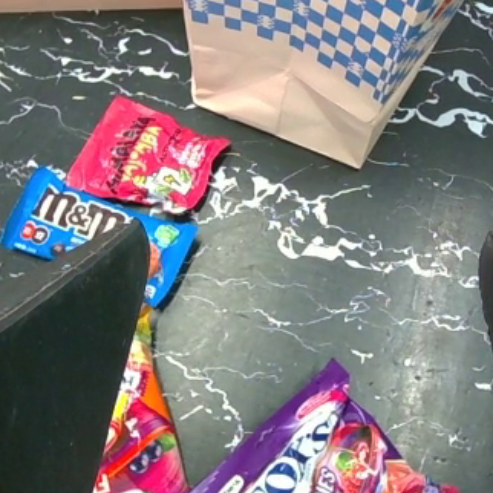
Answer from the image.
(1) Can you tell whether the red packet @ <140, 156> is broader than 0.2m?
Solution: No.
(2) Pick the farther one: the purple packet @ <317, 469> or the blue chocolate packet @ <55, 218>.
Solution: blue chocolate packet
